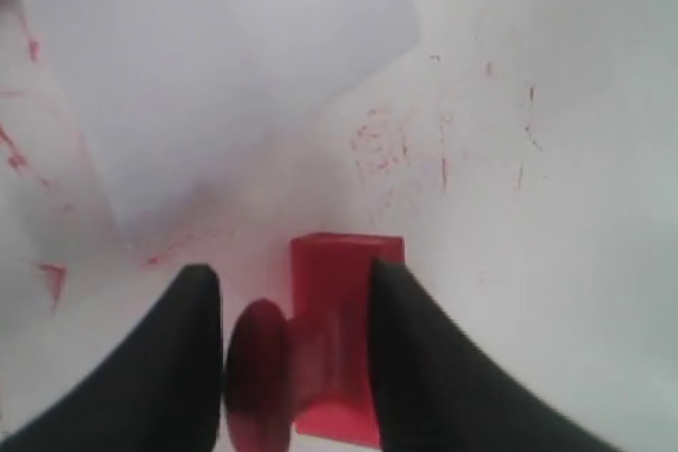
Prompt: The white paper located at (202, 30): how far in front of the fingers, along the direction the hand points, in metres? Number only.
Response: 0.04

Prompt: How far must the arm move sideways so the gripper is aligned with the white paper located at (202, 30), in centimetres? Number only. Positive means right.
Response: -2

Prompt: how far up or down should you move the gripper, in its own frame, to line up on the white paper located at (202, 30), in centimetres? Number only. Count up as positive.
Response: 4

